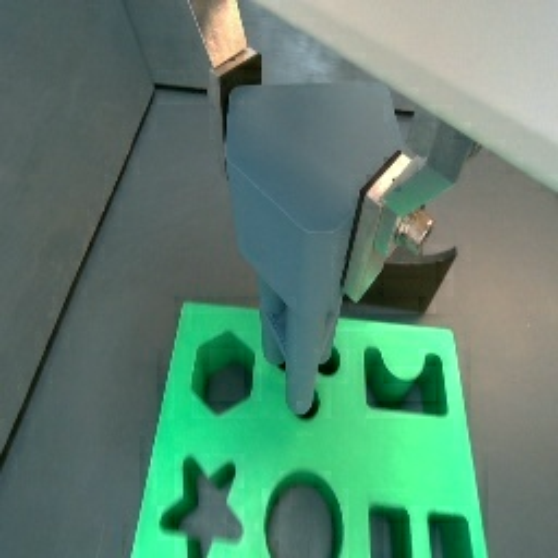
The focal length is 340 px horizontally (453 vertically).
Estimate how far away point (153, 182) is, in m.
0.42
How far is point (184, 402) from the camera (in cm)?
26.0
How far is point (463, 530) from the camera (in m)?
0.23
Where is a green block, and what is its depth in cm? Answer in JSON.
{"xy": [375, 461], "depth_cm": 24.1}
